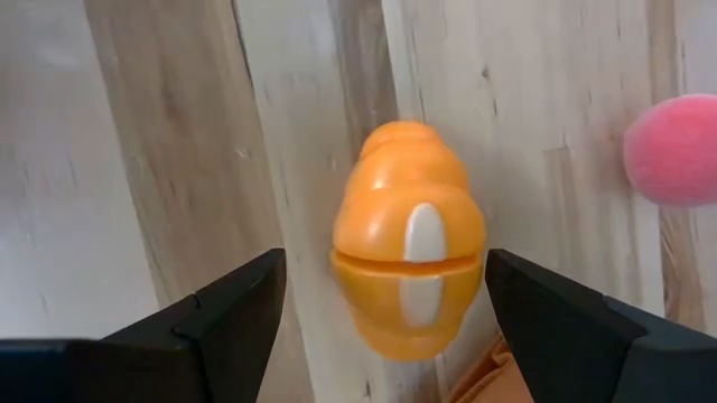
[INFO] distance, fingertips to the pink ball: 89 mm
